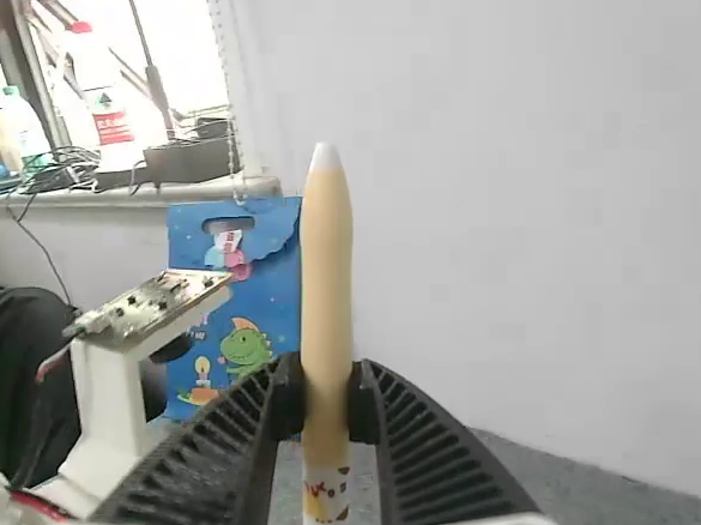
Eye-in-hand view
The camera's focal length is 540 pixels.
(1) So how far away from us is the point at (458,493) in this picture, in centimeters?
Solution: 8.3
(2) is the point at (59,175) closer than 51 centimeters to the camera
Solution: no
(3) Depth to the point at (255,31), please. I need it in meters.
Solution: 0.604
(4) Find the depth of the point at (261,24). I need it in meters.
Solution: 0.593
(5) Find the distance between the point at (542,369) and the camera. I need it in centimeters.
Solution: 49.9
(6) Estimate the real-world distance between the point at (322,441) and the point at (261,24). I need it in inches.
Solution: 22.1
